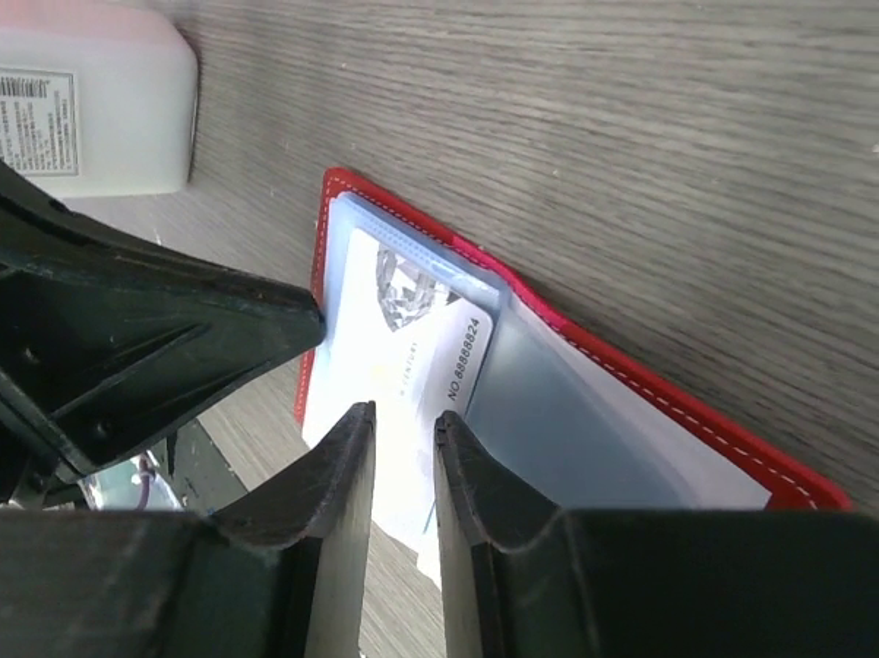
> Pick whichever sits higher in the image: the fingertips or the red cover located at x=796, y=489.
The fingertips are higher in the image.
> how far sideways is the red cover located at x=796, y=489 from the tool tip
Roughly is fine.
7 cm to the right, roughly.
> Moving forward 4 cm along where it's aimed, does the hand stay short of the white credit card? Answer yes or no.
no
